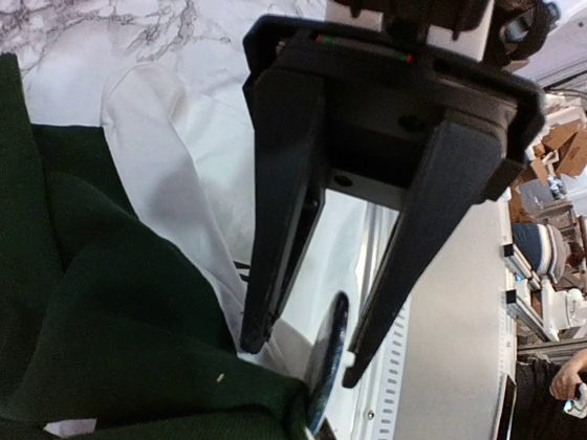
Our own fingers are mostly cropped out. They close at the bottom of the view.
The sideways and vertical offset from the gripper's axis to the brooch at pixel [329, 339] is 1.0 centimetres right and 2.6 centimetres up.
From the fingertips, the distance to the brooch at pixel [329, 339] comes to 3.0 centimetres.
